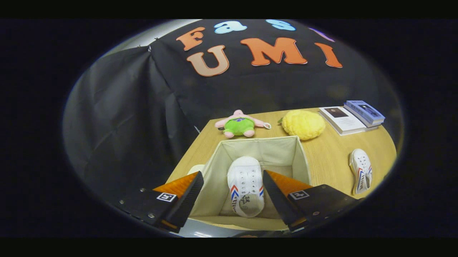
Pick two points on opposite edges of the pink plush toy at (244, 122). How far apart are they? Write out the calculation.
Physical span ≈ 22.9 cm
Endpoints: (215, 124), (263, 122)
Apparent span = sqrt((263 - 215)^2 + (124 - 122)^2) = 48 px
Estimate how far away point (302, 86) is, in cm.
61.9
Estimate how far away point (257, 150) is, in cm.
28.8
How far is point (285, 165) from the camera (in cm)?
31.0
